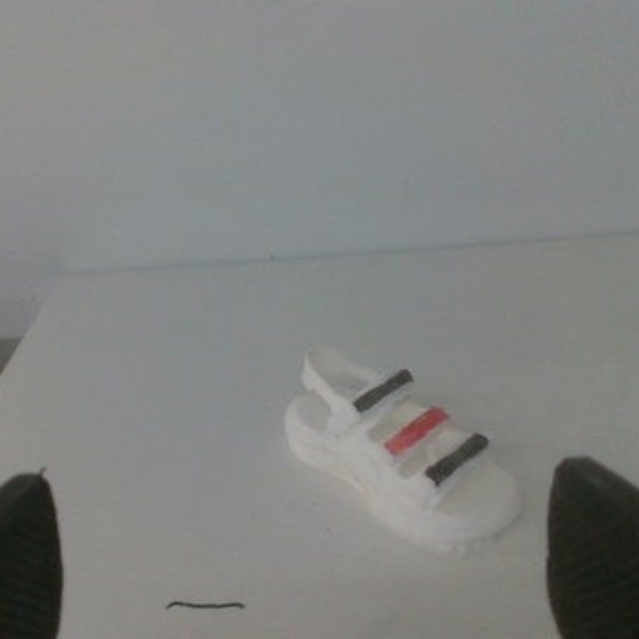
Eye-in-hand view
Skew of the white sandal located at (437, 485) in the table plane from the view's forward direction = 43 deg
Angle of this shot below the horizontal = 28 deg
